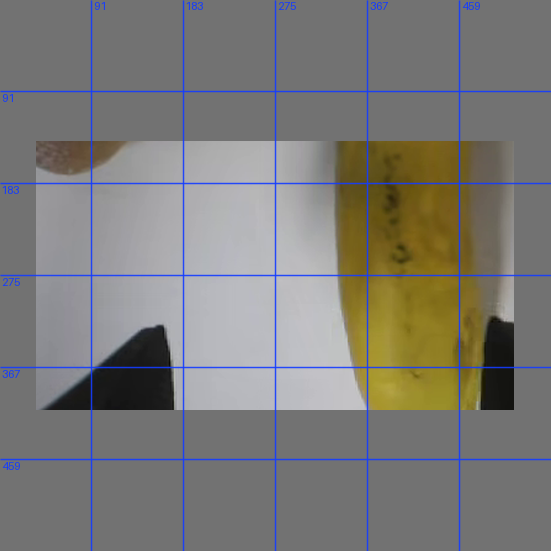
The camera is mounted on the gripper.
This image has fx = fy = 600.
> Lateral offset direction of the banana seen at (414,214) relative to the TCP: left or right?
right
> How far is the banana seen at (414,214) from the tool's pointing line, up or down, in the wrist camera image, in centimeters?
up by 2 cm
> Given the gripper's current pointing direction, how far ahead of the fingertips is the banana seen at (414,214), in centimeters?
roughly 3 cm
